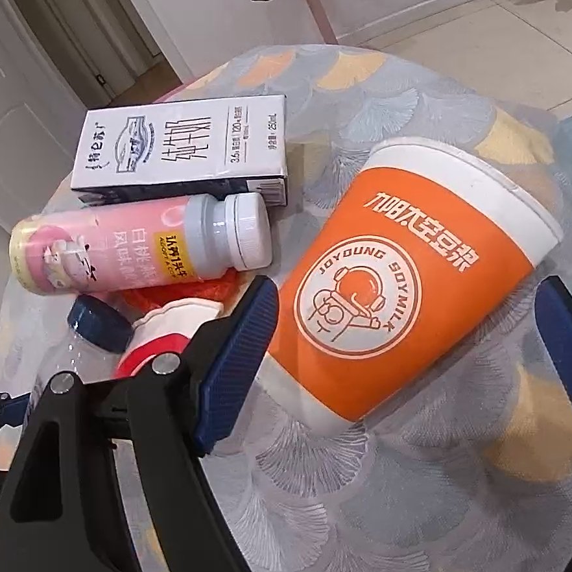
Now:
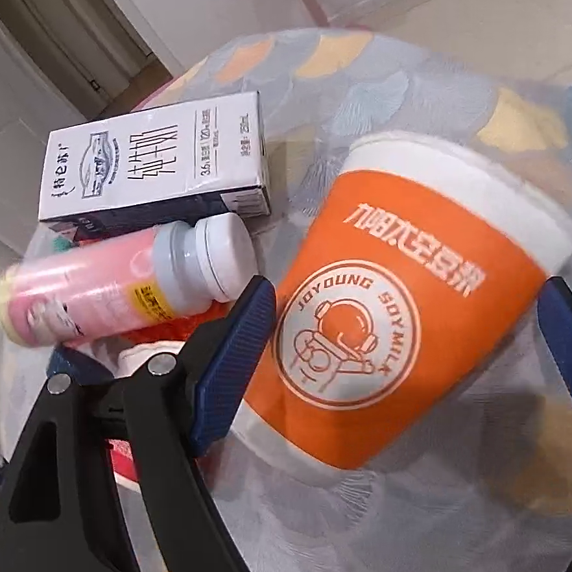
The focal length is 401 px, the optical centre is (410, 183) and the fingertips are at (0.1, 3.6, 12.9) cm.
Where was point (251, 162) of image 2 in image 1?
[277, 155]
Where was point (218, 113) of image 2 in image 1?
[249, 110]
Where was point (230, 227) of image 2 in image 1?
[257, 205]
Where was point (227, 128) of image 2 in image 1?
[256, 124]
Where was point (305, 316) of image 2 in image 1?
[325, 278]
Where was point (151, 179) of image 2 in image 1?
[184, 161]
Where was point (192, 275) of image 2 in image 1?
[218, 242]
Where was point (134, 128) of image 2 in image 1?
[169, 116]
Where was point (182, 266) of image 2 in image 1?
[210, 232]
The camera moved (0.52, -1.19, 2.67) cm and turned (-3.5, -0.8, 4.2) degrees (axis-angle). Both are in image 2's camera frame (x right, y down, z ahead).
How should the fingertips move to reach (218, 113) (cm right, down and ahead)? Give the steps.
In image 1: (249, 110)
Lens distortion: too large to triangulate
Depth ≈ 17.7 cm
Right of the camera ≈ -9.4 cm
Down from the camera ≈ -3.4 cm
From the fingertips = (right, down, depth) - fingertips = (-9.4, -3.4, 17.7) - (0.1, 3.6, 12.9) = (-9.5, -7.0, 4.8) cm
Would closing now pinch that exact spot? no
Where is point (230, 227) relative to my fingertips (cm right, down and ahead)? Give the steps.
In image 1: (257, 205)
Lens distortion: too large to triangulate
Depth ≈ 15.4 cm
Right of the camera ≈ -7.5 cm
Down from the camera ≈ 1.9 cm
From the fingertips = (right, down, depth) - fingertips = (-7.5, 1.9, 15.4) - (0.1, 3.6, 12.9) = (-7.6, -1.7, 2.5) cm
Would closing now pinch that exact spot? no
